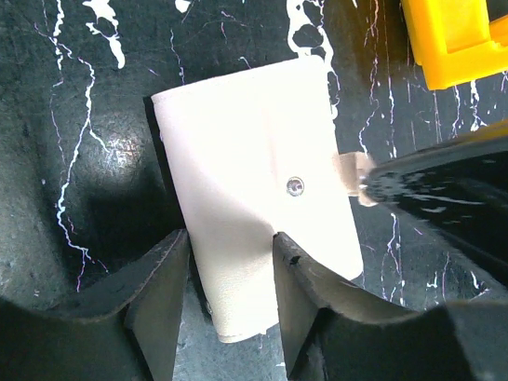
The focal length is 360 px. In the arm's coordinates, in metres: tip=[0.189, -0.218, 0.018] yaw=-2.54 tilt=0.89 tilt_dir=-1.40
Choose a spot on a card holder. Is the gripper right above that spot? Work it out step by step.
Card holder: pixel (250, 181)
Where the gripper would land: (228, 240)
Offset right in the image: about 0.007 m
Offset up in the image: about 0.024 m
Image right, in the arm's axes = (cos(yaw), sin(yaw)) = (cos(-2.54), sin(-2.54)) = (-0.824, -0.566)
Image up, in the arm's axes = (-sin(yaw), cos(yaw)) = (0.566, -0.824)
Move = offset right * image right + offset up * image up = 0.007 * (-0.824, -0.566) + 0.024 * (0.566, -0.824) = (0.008, -0.024) m
New position = tip + move = (0.189, -0.218) + (0.008, -0.024) = (0.197, -0.242) m
Distance to move = sqrt(0.008^2 + (-0.024)^2) = 0.025 m
Lined up (within 0.02 m)? 0.025 >= 0.02, so no
